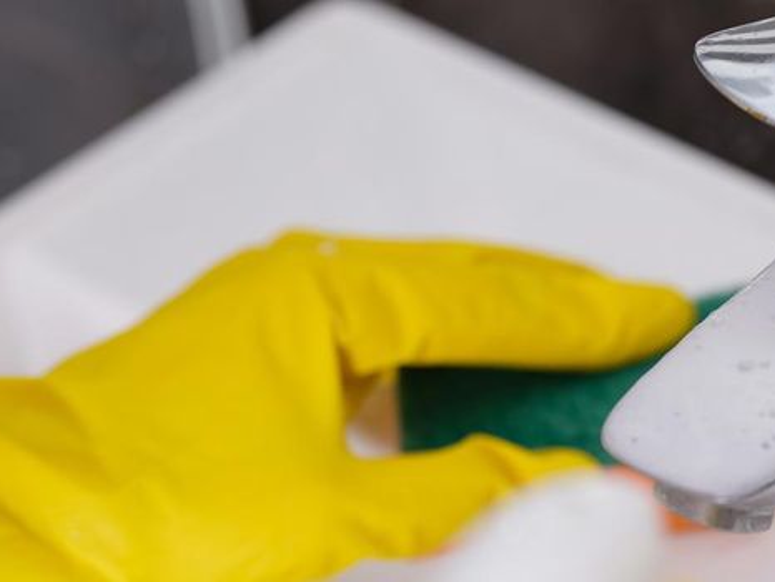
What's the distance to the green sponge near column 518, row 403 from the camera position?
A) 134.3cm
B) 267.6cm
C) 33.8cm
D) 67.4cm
D
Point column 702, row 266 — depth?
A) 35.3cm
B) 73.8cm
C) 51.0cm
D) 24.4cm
B
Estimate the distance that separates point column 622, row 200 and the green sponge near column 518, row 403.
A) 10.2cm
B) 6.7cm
A
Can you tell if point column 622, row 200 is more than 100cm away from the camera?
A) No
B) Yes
A
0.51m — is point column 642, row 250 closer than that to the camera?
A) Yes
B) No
B
